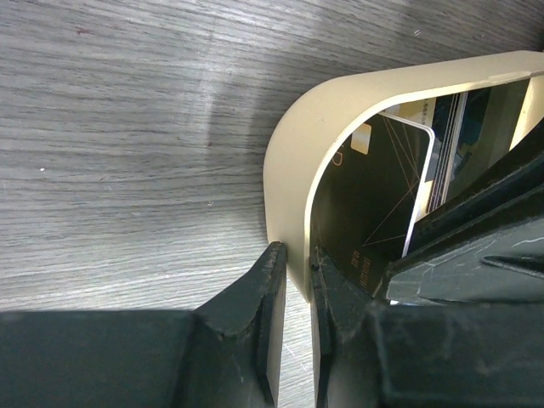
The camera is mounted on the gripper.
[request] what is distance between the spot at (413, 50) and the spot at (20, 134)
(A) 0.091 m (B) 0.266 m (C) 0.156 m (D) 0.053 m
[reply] C
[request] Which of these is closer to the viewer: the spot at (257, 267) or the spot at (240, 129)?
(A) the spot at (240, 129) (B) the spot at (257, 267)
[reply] B
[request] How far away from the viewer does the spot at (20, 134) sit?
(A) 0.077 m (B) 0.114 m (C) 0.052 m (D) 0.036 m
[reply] B
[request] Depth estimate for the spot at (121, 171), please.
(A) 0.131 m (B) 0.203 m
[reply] A
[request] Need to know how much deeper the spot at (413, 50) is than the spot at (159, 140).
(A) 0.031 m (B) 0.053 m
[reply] A
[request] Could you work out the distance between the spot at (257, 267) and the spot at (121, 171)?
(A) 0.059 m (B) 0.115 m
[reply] A
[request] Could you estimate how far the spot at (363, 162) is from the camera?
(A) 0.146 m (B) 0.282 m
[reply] A
